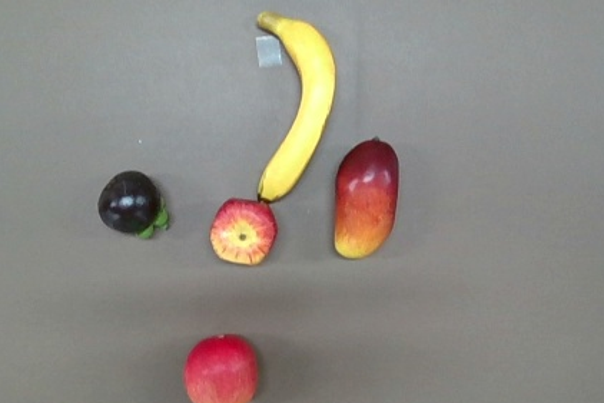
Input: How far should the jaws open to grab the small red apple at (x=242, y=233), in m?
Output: Maybe 0.062 metres.
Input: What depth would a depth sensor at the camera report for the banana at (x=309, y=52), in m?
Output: 0.542 metres from the camera.
